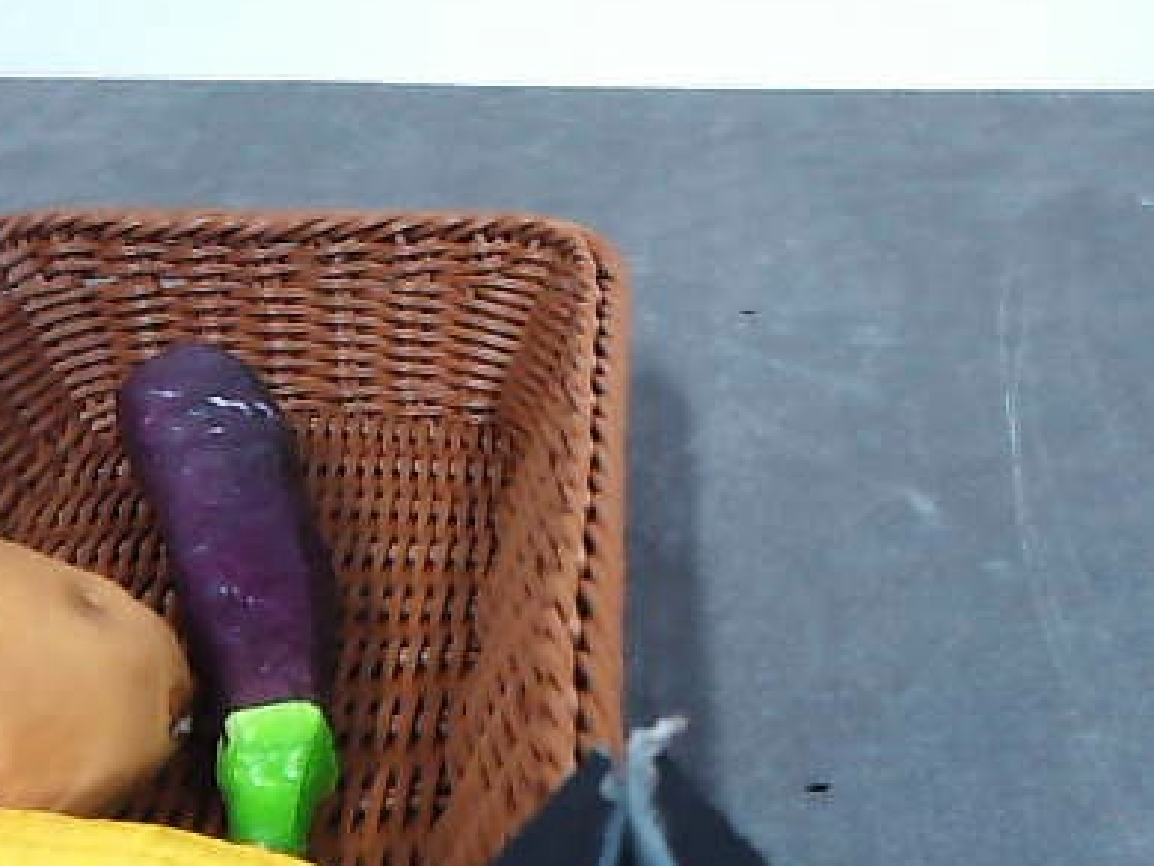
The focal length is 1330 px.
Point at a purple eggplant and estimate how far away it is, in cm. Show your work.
Pixel: (209, 437)
Opposite edges: (183, 612), (331, 571)
Size in the image = √((331 − 183)² + (612 − 571)²) = 154 px
True size ≈ 3.4 cm
Distance = focal length × true size ÷ size in the image = 1330 × 3.4 ÷ 154 = 29.4 cm
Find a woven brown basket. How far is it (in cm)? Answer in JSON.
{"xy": [437, 354], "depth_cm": 40.0}
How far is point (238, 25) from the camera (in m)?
0.704
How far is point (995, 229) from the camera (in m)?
0.560
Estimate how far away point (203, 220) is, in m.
0.389
